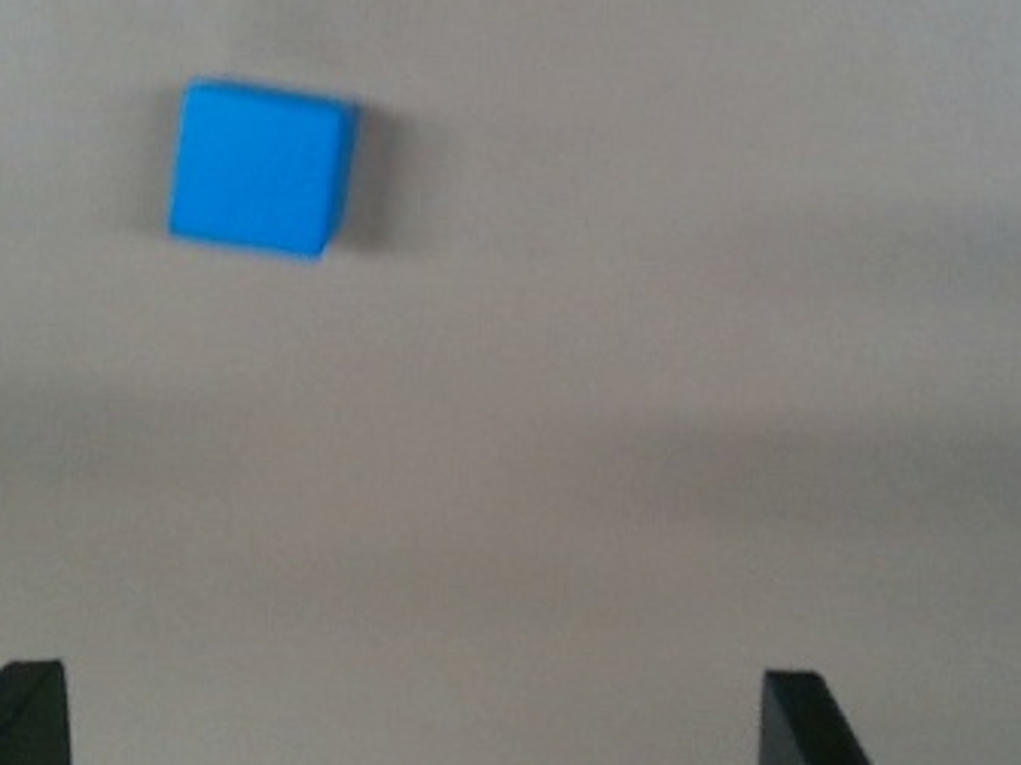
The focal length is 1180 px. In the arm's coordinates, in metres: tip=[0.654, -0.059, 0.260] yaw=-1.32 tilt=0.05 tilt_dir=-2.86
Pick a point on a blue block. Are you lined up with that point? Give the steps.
Blue block: pixel (263, 150)
Going straight down, the gripper lands at: (466, 316)
Gap right in the image: about -0.060 m
Gap up in the image: about 0.063 m
Image right, in the arm's axes = (cos(yaw), sin(yaw)) = (cos(-1.32), sin(-1.32)) = (0.248, -0.969)
Image up, in the arm's axes = (-sin(yaw), cos(yaw)) = (0.969, 0.248)
Move = gap right * image right + gap up * image up = -0.060 * (0.248, -0.969) + 0.063 * (0.969, 0.248) = (0.046, 0.074) m
Target = tip + move = (0.654, -0.059) + (0.046, 0.074) = (0.700, 0.015) m
Distance to move = sqrt(0.046^2 + 0.074^2) = 0.087 m
Lined up (within 0.02 m)? 0.087 >= 0.02, so no
